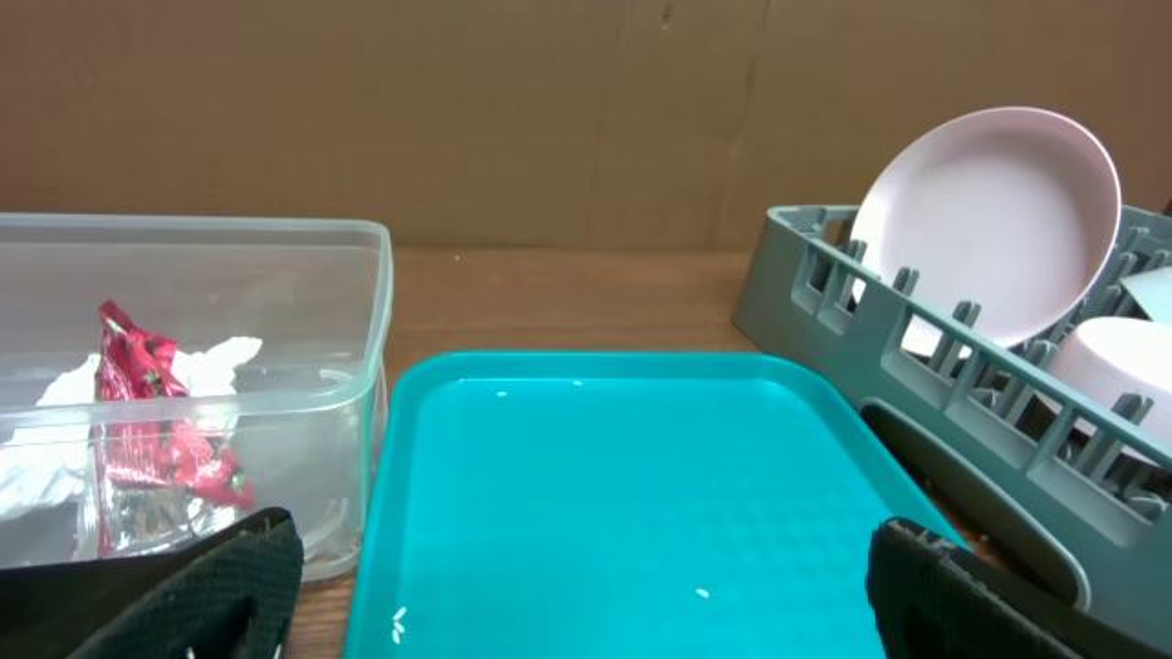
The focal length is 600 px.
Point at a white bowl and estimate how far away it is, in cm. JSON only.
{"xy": [991, 204], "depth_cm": 42.8}
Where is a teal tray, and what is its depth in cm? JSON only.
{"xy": [636, 500], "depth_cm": 32.8}
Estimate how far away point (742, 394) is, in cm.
42.7
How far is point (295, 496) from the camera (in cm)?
24.1
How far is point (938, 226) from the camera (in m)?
0.456
